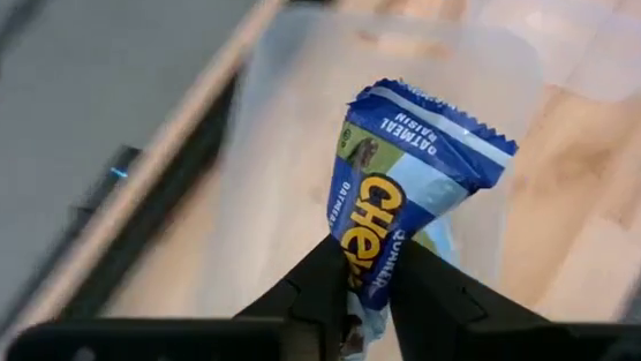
(1) Distance of the spot at pixel x=249, y=280 relative to the spot at pixel x=221, y=79?
1. 26.4cm
2. 13.6cm
Solution: 2
(2) Judging from the image, how far is the spot at pixel x=436, y=141 from the spot at pixel x=4, y=196?
1. 144.9cm
2. 317.0cm
Solution: 1
(3) Tell me the distance between the camera and the spot at pixel x=476, y=271.
1. 10.9cm
2. 22.1cm
Solution: 2
(4) Depth estimate for the spot at pixel x=221, y=79, please.
1. 15.5cm
2. 9.4cm
3. 25.7cm
Solution: 3
(5) Give me the depth of the spot at pixel x=249, y=280.
1. 5.4cm
2. 14.5cm
3. 8.8cm
4. 23.7cm
Solution: 4
(6) For this image, is the camera closer to the spot at pixel x=4, y=196 or not, when compared with the spot at pixel x=413, y=296?
1. Yes
2. No
Solution: 2
(7) How far away from the viewer does the spot at pixel x=120, y=119 sit?
1. 113.7cm
2. 235.4cm
3. 163.6cm
4. 338.8cm
Solution: 1
(8) What distance is the spot at pixel x=436, y=141 from the camera at?
1. 4.6cm
2. 7.3cm
Solution: 2
